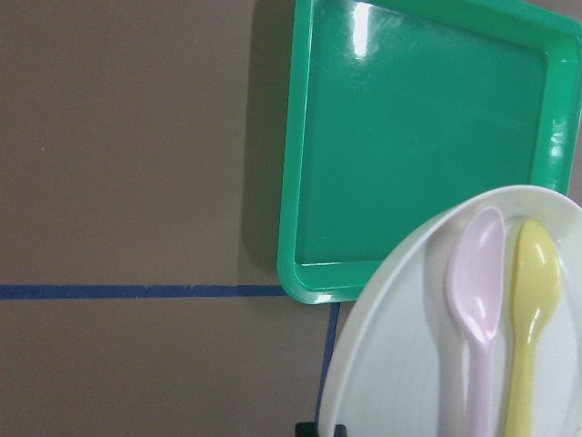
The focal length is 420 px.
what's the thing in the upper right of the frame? a green plastic tray
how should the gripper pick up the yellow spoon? gently, by its handle
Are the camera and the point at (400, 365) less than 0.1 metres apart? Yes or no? No.
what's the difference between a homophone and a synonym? Homophones sound the same but differ in meaning, while synonyms are different words with similar meanings.
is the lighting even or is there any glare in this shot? It's a bit dim overall, with a bright glare spot on the green plastic near the top.
